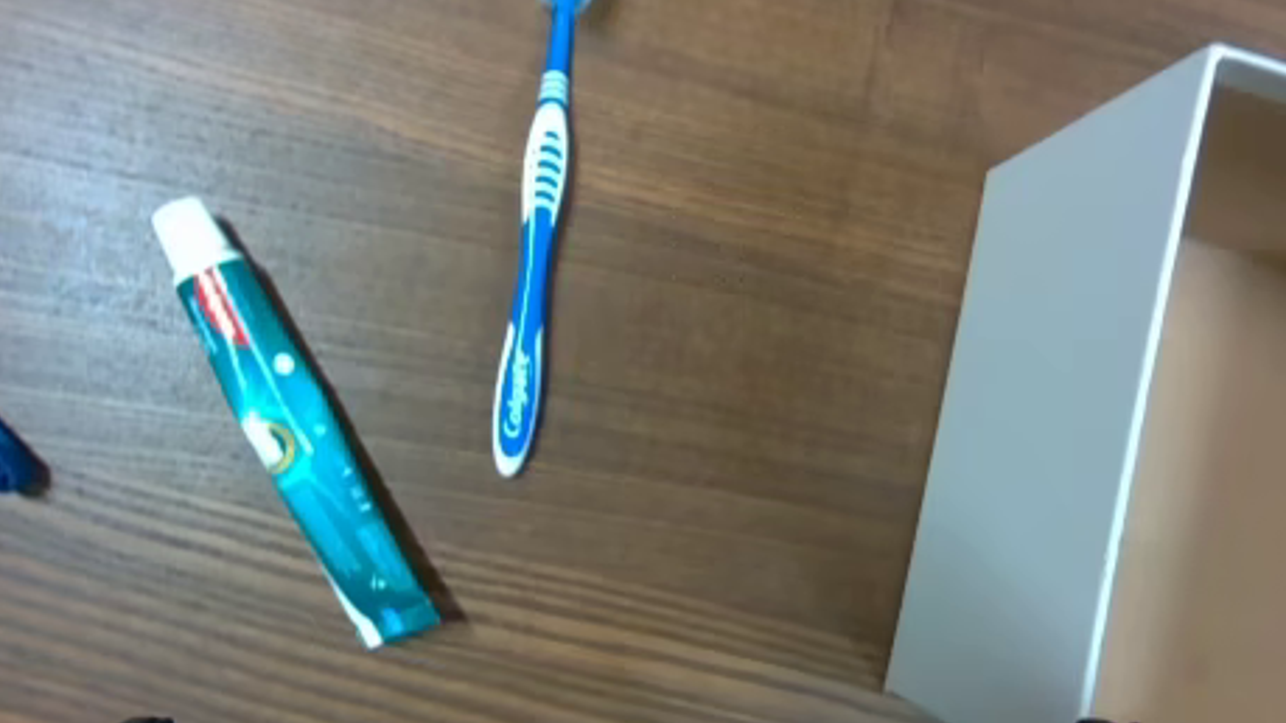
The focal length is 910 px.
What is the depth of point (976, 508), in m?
0.274
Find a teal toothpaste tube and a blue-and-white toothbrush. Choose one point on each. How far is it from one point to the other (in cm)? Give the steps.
Teal toothpaste tube: pixel (273, 388), depth ≈ 26.4 cm
Blue-and-white toothbrush: pixel (516, 385), depth ≈ 28.3 cm
Offset in the image plane ≈ 6.9 cm
Depth offset = 28.3 − 26.4 = 1.9 cm
Distance = √(offset in the image plane² + depth offset²) = √(6.9² + 1.9²) = 7.2 cm
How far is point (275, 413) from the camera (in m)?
0.263
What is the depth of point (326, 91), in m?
0.286
